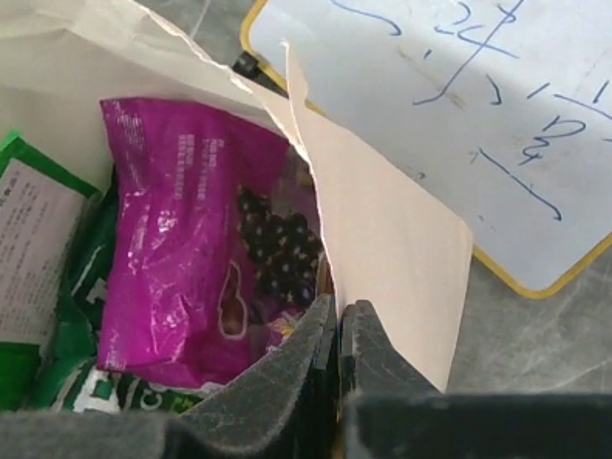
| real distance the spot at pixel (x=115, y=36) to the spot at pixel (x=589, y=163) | 12.1 inches |
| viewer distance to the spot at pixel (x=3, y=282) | 10.4 inches |
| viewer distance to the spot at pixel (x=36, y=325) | 11.2 inches |
